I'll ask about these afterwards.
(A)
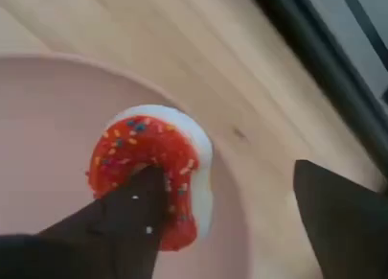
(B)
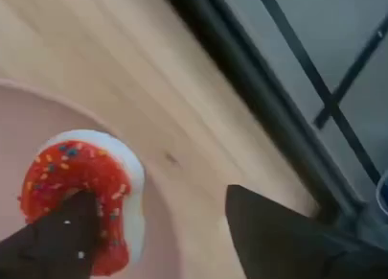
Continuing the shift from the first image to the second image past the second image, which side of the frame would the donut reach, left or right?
left

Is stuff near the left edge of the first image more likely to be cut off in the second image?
yes

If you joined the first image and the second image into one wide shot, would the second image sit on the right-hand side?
yes

